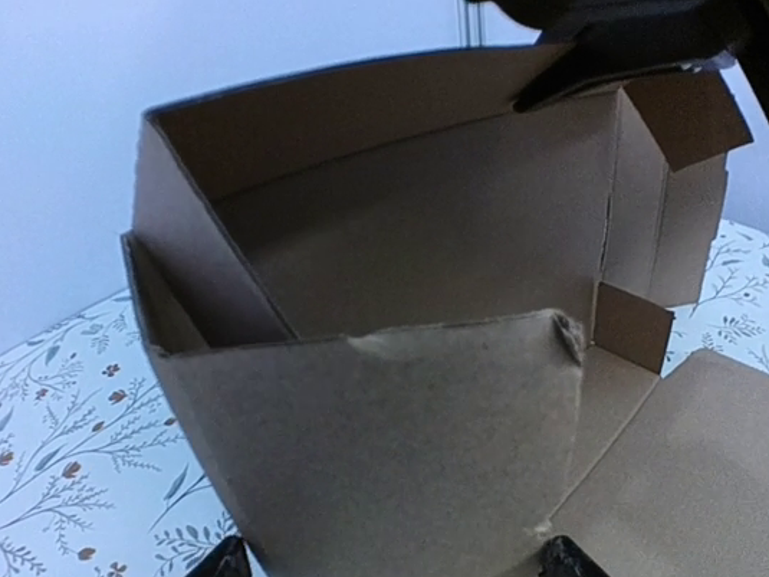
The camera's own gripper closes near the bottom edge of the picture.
The box at (373,255) closer than 10 cm to the fingertips? (yes/no)

yes

